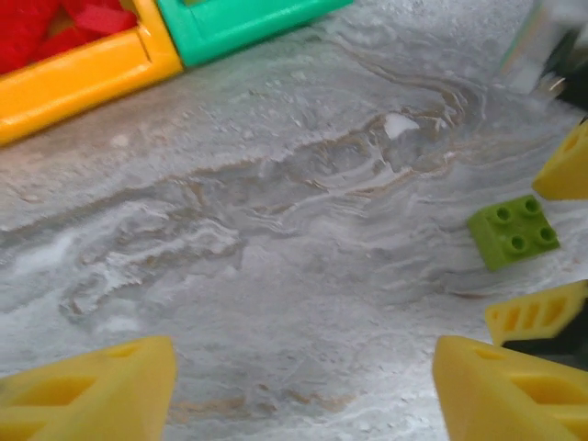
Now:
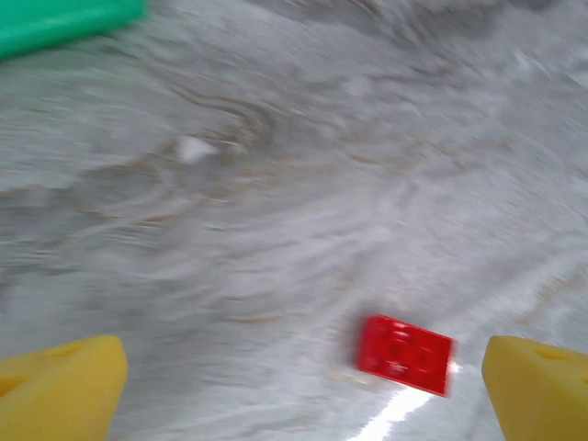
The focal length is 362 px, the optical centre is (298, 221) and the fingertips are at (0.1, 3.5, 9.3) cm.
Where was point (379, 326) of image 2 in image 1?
out of view
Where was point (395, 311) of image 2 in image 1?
out of view
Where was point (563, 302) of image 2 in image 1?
out of view
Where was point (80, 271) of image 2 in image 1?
[303, 236]
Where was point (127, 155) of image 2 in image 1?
[335, 131]
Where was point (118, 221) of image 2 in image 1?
[333, 192]
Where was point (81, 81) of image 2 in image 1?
[291, 67]
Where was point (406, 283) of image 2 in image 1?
out of view
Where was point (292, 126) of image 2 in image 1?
[495, 100]
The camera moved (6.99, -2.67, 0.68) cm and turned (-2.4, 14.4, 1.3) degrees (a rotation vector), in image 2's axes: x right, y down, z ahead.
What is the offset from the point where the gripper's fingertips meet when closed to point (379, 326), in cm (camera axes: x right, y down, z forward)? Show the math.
In image 1: out of view, so can't triangulate
Estimated depth ≈ 20.0 cm
Right of the camera = (x − centre x) × depth ÷ focal length = (379 − 298) × 20.0 ÷ 362 = 4.5 cm
Down from the camera = (y − centre y) × depth ÷ focal length = (326 − 221) × 20.0 ÷ 362 = 5.8 cm
Offset = (right, down, depth) − fingertips = (4.5, 5.8, 20.0) − (0.1, 3.5, 9.3) = (4.4, 2.3, 10.7) cm
Between the fingers? no
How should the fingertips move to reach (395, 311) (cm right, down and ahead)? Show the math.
In image 1: out of view, so can't triangulate
Estimated depth ≈ 22.7 cm
Right of the camera = (x − centre x) × depth ÷ focal length = (395 − 298) × 22.7 ÷ 362 = 6.1 cm
Down from the camera = (y − centre y) × depth ÷ focal length = (311 − 221) × 22.7 ÷ 362 = 5.6 cm
Offset = (right, down, depth) − fingertips = (6.1, 5.6, 22.7) − (0.1, 3.5, 9.3) = (6.0, 2.1, 13.4) cm
Between the fingers? no
